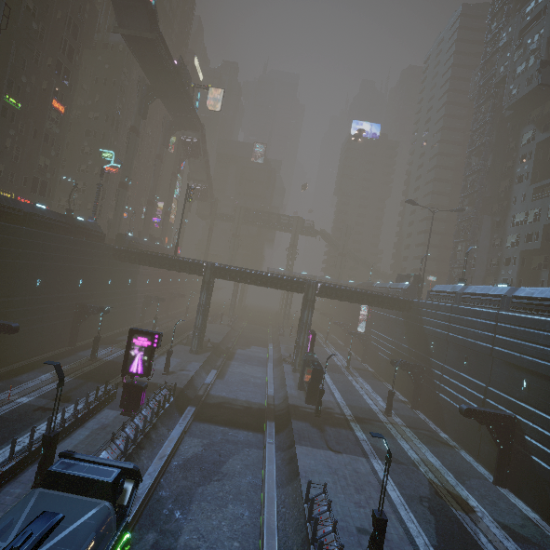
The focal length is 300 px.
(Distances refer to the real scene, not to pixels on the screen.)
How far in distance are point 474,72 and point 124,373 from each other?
248ft

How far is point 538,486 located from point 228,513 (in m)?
19.1

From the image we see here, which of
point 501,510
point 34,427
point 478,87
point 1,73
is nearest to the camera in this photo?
point 34,427

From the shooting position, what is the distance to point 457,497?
751 inches

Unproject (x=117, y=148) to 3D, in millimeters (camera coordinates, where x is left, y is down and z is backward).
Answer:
(29186, -23441, -53759)

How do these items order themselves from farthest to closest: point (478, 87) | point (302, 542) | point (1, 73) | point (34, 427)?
point (478, 87) → point (1, 73) → point (34, 427) → point (302, 542)

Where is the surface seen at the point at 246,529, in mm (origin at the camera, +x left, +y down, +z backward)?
(1456, 12561, -14960)

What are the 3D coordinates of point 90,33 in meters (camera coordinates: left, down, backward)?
(27.04, -35.45, -42.07)

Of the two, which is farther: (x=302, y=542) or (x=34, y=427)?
(x=34, y=427)

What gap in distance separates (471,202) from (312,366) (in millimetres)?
42781

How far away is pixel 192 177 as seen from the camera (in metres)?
72.0

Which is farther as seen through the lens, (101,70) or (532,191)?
(101,70)

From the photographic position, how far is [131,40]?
36.9 meters

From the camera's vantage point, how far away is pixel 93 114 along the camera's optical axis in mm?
47816

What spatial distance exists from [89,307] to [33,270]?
794cm

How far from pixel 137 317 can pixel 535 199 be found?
202 feet

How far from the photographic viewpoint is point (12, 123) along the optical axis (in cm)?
3137

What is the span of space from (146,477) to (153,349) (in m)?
7.75

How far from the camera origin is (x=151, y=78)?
145ft

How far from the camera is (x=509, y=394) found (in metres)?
22.4

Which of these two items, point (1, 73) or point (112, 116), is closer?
point (1, 73)

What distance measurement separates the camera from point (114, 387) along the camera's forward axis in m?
24.9

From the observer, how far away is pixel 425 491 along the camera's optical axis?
19.0 metres
